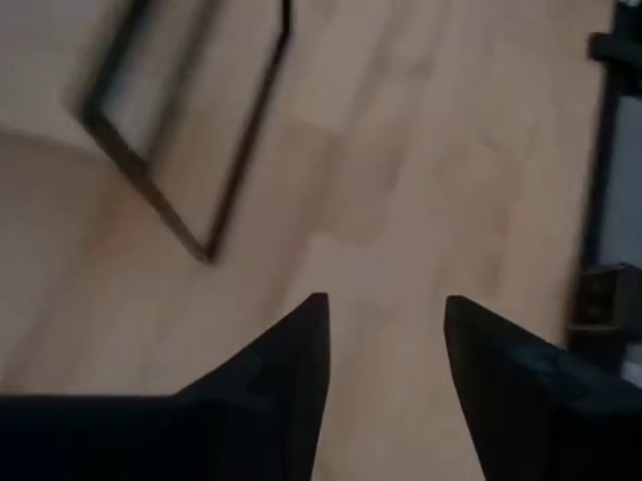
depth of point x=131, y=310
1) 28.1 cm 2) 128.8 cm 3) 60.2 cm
1
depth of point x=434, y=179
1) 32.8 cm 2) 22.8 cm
1
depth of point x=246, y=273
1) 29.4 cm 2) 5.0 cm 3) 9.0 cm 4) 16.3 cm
1
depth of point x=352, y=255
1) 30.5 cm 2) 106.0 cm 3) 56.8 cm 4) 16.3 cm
1
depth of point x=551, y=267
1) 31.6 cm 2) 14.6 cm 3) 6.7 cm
1
